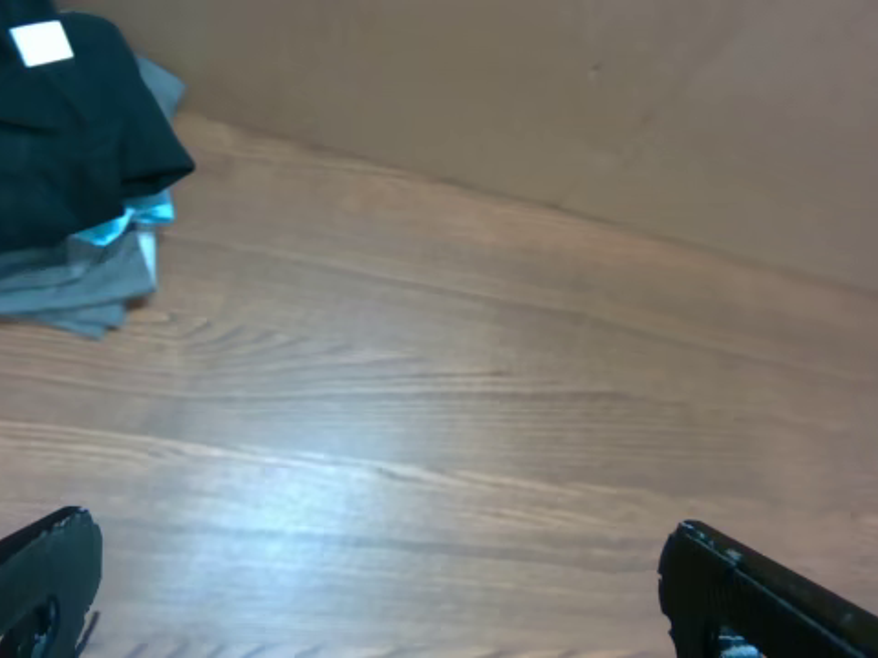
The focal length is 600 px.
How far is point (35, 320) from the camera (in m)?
0.531
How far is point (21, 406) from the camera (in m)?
0.502
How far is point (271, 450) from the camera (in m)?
0.558
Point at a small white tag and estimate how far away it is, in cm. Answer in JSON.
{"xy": [42, 44], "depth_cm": 44.6}
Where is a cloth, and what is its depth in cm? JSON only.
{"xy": [2, 152], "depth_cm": 42.2}
